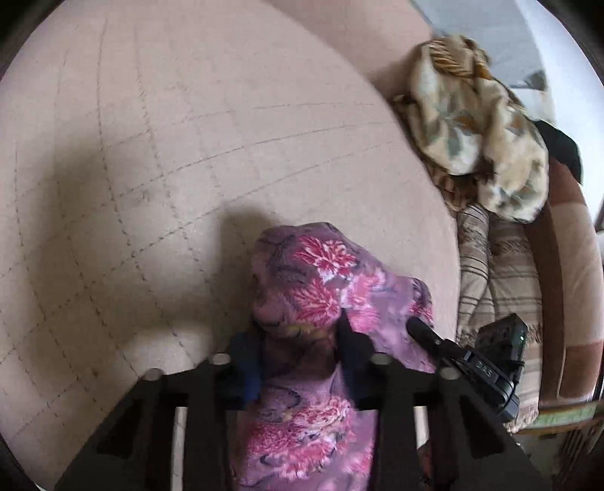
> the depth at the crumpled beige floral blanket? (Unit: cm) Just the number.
31.6
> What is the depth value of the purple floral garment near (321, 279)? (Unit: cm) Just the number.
10.5
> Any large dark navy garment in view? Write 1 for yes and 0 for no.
0
